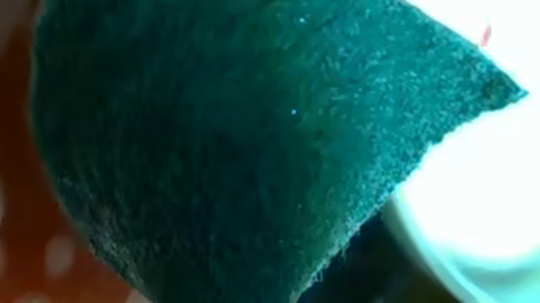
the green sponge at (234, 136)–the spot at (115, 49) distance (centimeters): 1.8
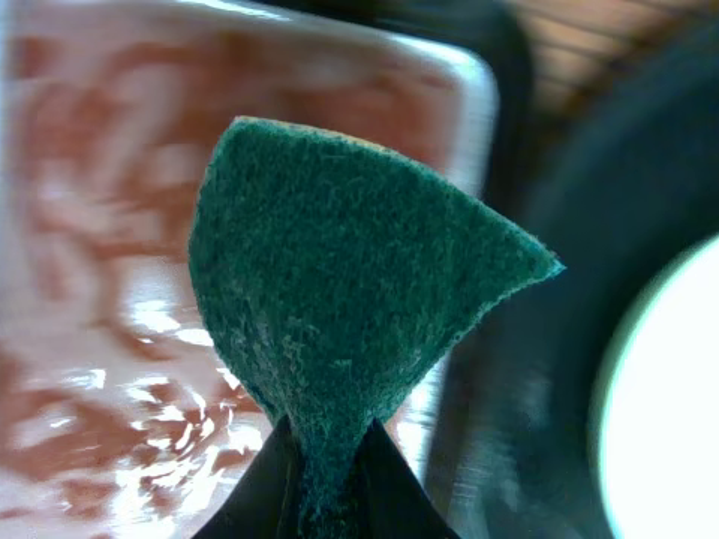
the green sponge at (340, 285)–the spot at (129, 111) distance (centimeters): 11.7
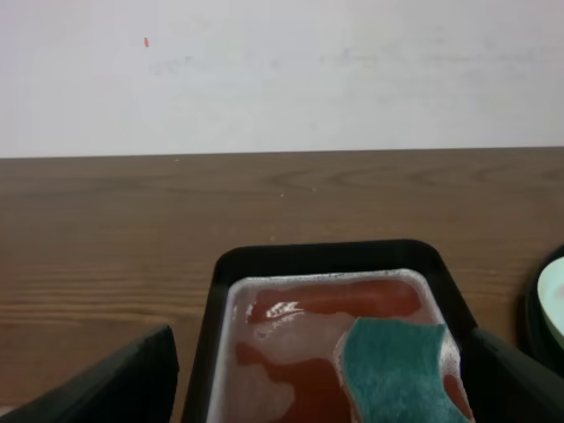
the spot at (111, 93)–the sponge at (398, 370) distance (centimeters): 55.6
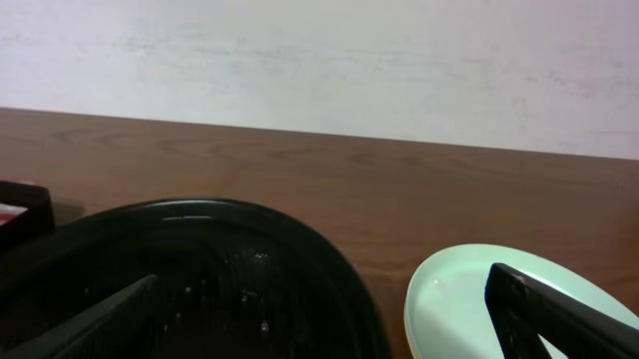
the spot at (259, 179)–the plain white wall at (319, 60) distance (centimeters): 23.5
